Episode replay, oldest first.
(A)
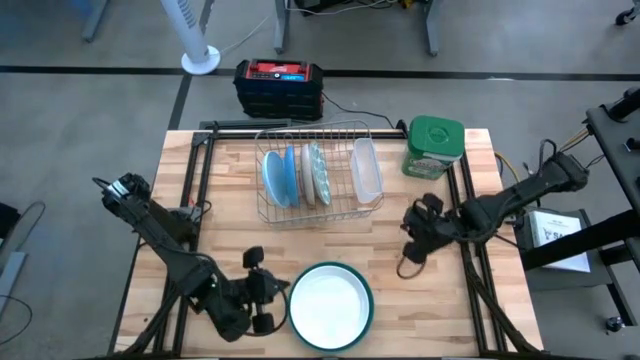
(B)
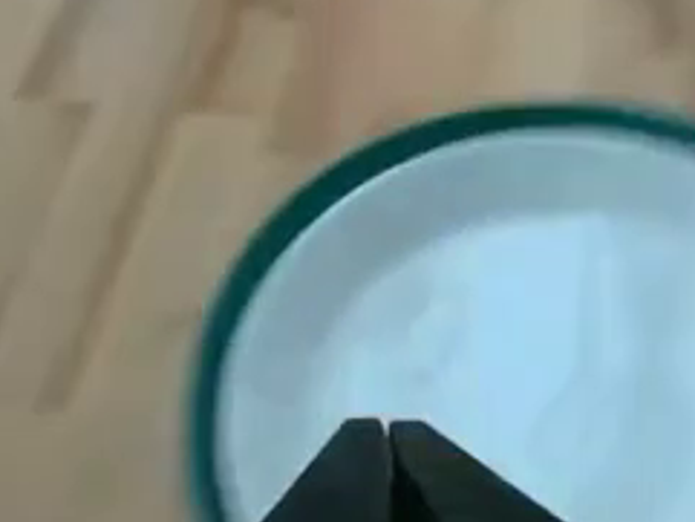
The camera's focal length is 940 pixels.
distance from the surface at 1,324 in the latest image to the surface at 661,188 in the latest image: 0.26 m
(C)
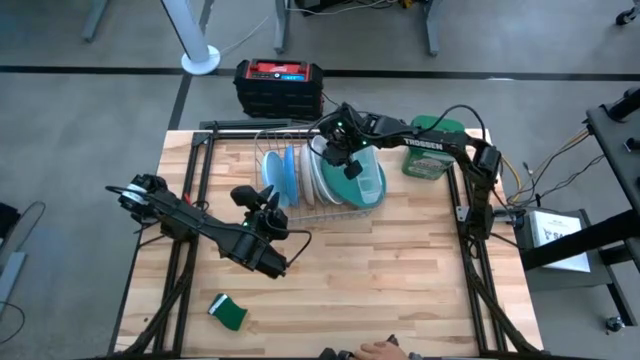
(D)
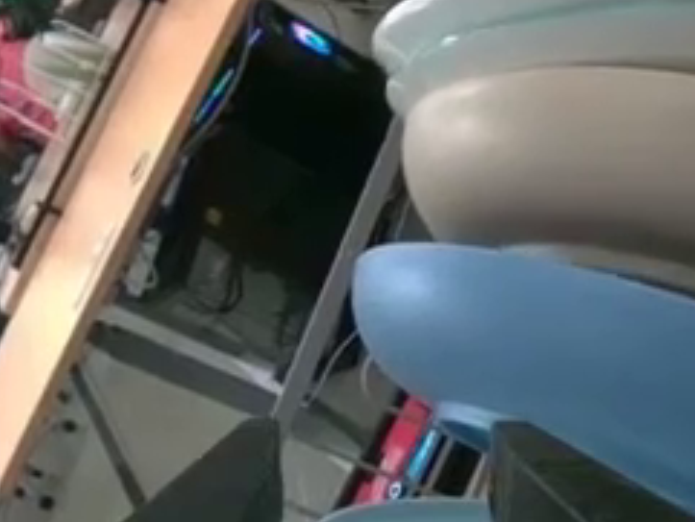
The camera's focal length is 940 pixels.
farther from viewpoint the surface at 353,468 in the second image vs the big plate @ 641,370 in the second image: The big plate @ 641,370 in the second image
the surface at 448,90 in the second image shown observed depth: 0.42 m
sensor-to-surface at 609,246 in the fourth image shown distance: 0.23 m
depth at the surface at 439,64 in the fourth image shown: 0.26 m
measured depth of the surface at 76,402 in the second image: 0.34 m
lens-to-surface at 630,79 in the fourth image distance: 0.21 m
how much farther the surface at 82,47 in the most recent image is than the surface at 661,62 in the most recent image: 2.26 m
